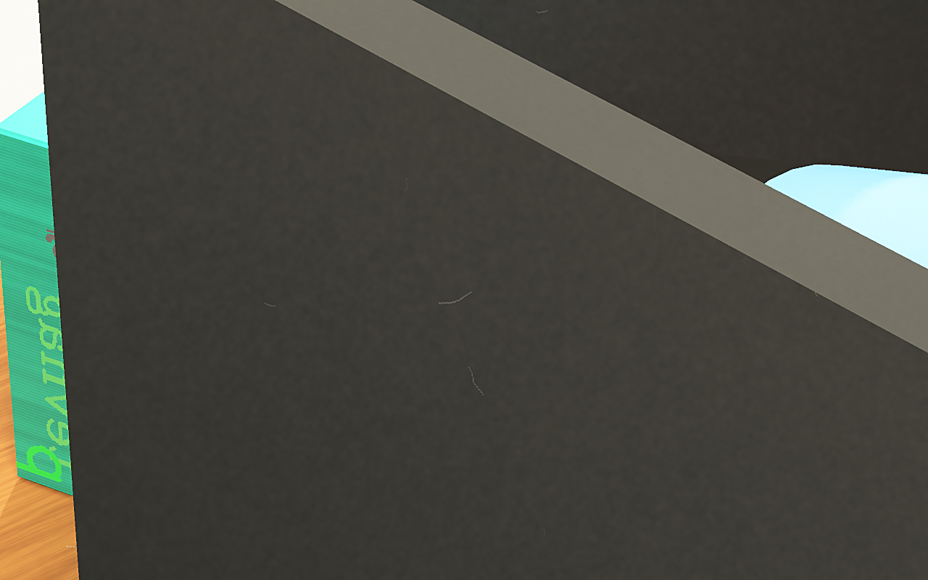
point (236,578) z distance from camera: 54.2cm
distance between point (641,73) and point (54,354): 18.6cm
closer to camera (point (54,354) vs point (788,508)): Point (788,508)
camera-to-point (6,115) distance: 119.8cm
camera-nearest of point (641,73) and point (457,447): Point (457,447)
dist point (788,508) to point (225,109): 10.7cm
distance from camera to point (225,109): 49.8cm
